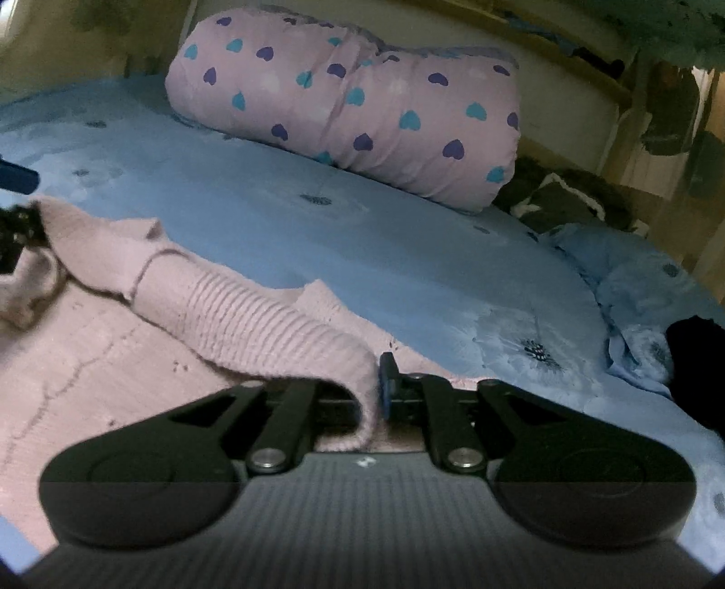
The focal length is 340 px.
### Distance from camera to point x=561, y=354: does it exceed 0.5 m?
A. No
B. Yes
A

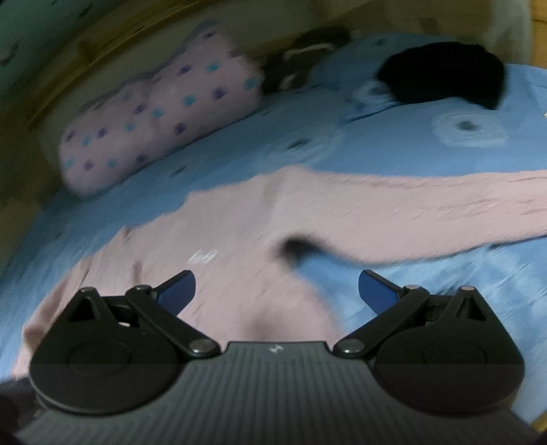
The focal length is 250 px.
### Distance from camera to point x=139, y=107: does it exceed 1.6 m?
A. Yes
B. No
B

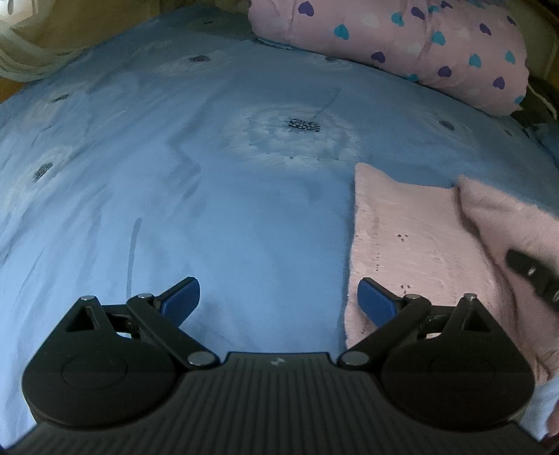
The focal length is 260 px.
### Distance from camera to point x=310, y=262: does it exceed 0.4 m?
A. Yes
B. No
B

